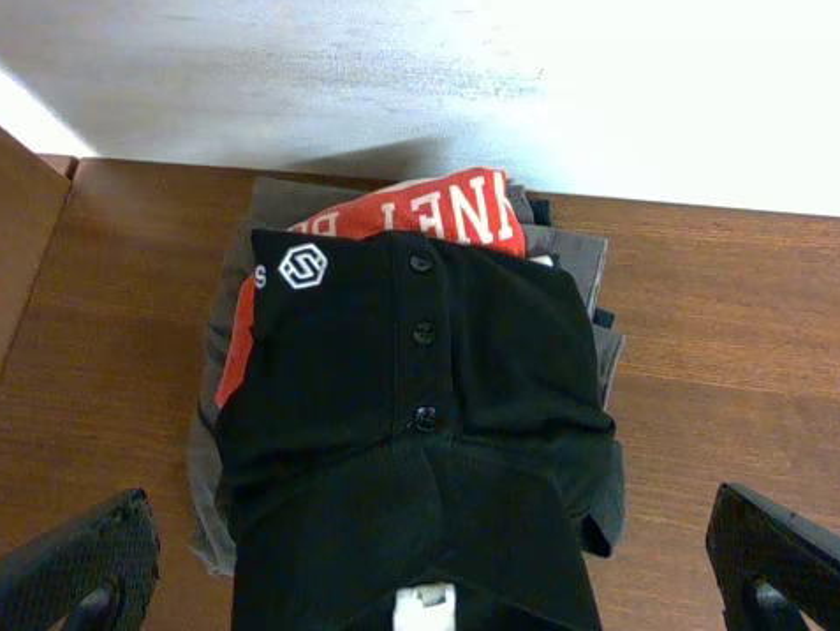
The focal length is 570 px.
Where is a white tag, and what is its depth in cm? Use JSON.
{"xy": [425, 601], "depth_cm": 27.5}
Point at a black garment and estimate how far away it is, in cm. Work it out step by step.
Location: (412, 427)
Edge pixels: (217, 429), (611, 432)
Span in pixels = √((611 - 217)² + (432 - 429)²) = 394 px
True span ≈ 19.9 cm
Depth = focal length · true span / span in pixels = 570 · 19.9 / 394 = 28.8 cm
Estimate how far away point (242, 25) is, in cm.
34.4
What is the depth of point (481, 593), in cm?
25.5
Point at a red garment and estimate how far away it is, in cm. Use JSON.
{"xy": [456, 208], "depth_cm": 34.6}
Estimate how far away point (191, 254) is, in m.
0.487
